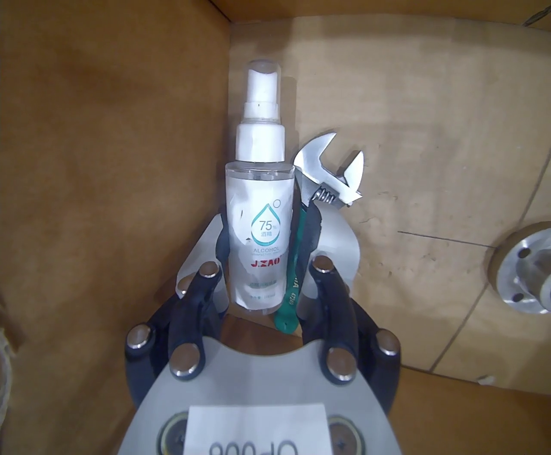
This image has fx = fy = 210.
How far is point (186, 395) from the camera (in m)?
0.050
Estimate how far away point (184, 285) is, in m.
0.083
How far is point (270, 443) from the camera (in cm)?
4.1
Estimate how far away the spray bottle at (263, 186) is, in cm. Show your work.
Real size ≈ 3.4 cm
Edge pixels: (226, 186), (293, 186)
Size in the image = 293 - 226 = 67 px
Distance from the camera = focal length · real size / size in the image = 210 · 3.4 / 67 = 10.7 cm
